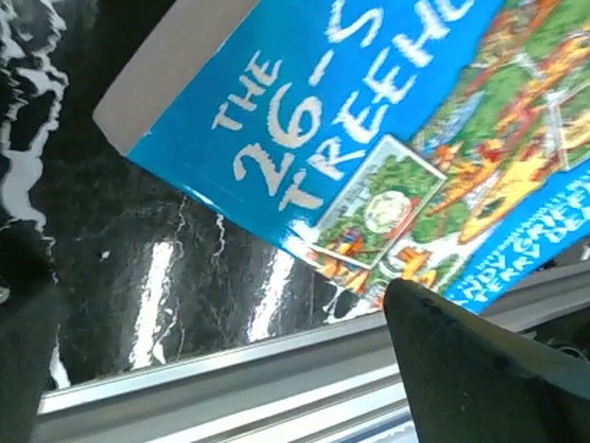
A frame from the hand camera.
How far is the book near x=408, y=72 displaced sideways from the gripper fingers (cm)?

right 4.5 centimetres

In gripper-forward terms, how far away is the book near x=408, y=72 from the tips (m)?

about 0.036 metres

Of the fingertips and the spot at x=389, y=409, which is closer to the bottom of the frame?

the spot at x=389, y=409

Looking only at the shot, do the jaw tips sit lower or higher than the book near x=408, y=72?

lower

